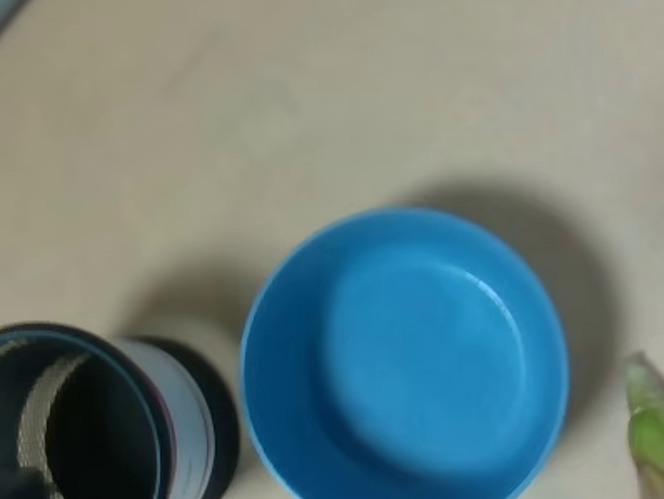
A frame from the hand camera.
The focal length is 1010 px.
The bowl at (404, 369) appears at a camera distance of 39.7 cm.
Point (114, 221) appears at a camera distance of 42.5 cm.
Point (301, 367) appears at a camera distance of 39.7 cm.
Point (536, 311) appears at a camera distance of 36.8 cm.
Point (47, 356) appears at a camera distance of 37.5 cm.
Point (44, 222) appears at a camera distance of 43.1 cm.
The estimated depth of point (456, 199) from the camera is 40.1 cm.
